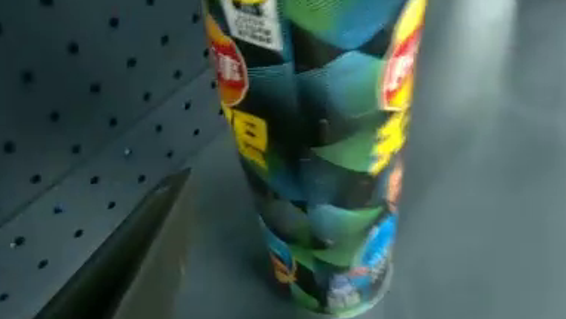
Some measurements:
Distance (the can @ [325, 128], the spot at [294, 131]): 11 mm
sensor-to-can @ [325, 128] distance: 156 mm
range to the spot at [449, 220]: 295 mm
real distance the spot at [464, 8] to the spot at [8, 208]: 406 mm
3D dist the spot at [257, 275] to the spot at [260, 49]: 178 mm
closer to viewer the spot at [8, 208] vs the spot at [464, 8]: The spot at [8, 208]
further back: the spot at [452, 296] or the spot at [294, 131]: The spot at [452, 296]
